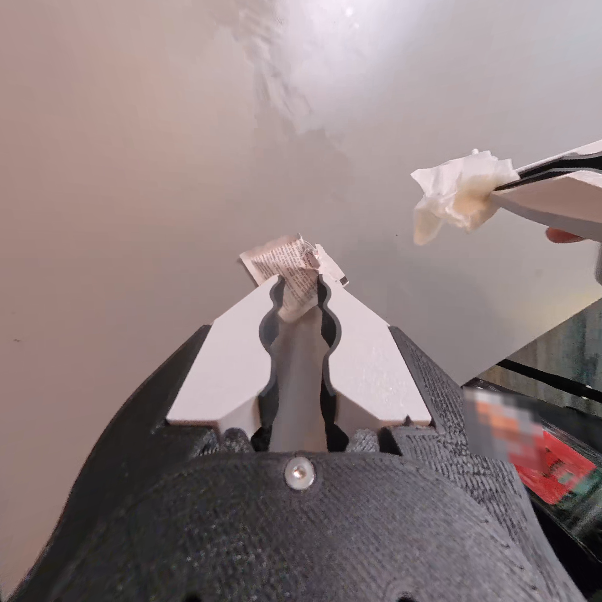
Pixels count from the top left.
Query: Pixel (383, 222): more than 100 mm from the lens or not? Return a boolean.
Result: True
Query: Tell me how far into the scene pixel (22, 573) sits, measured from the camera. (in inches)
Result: 5.6 in, roughly.
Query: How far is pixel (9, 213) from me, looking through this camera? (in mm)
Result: It's roughly 115 mm from the lens.
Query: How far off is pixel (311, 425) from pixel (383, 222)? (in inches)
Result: About 6.3 in.
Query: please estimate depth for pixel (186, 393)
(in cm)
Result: It's roughly 7.0 cm from the lens.
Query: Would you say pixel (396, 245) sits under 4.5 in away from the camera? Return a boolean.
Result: False
